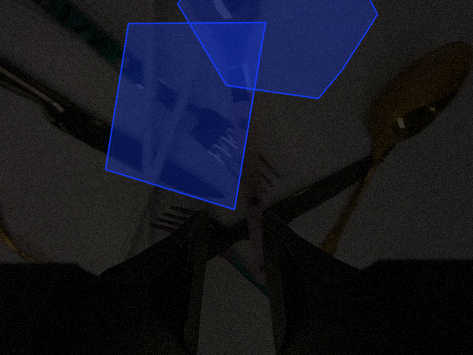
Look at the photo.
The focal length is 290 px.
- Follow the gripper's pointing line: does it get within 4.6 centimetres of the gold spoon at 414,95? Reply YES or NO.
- NO
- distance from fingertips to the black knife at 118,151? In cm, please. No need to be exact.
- 9 centimetres
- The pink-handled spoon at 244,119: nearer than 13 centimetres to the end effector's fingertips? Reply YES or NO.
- YES
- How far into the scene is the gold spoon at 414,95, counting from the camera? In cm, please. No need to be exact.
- 16 centimetres
